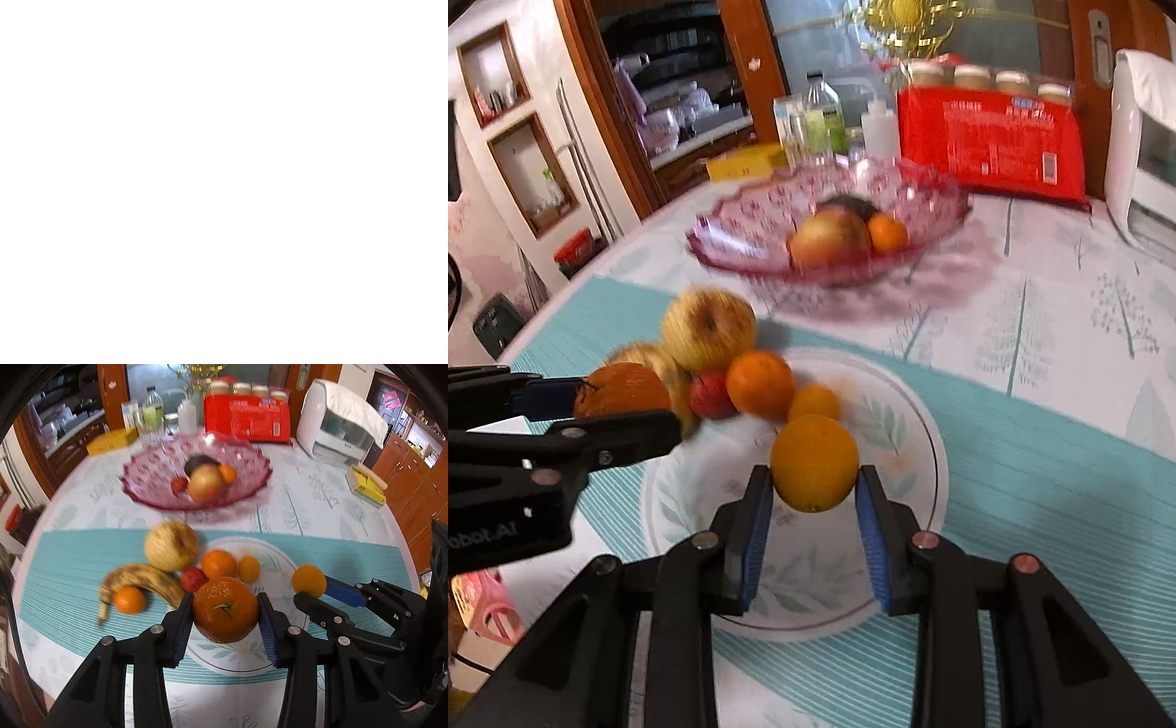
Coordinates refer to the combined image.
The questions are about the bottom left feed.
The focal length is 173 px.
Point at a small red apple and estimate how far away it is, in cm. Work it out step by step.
Location: (193, 579)
Edge pixels: (182, 587), (202, 571)
Span in pixels = √((202 − 182)² + (587 − 571)²) = 26 px
Real span ≈ 3.2 cm
Depth = focal length × real span / span in pixels = 173 × 3.2 / 26 = 21.3 cm
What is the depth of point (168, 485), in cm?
32.3
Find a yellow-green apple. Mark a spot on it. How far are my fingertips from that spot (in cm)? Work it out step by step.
Where the fingertips would meet: pixel (222, 598), depth ≈ 13.1 cm
Yellow-green apple: pixel (171, 548), depth ≈ 19.1 cm
Ahead = object depth − fingertip depth = 19.1 − 13.1 = 6.0 cm
Right of the fingertips ≈ -5.9 cm
Down from the fingertips ≈ -4.0 cm
Distance = √(ahead² + right² + down²) = √(6.0² + (-5.9)² + (-4.0)²) = 9.3 cm
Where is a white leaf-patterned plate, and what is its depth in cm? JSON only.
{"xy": [276, 561], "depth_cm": 26.1}
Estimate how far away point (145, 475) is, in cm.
29.4
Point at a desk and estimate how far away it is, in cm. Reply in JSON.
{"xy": [307, 496], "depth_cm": 35.0}
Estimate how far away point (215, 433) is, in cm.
33.6
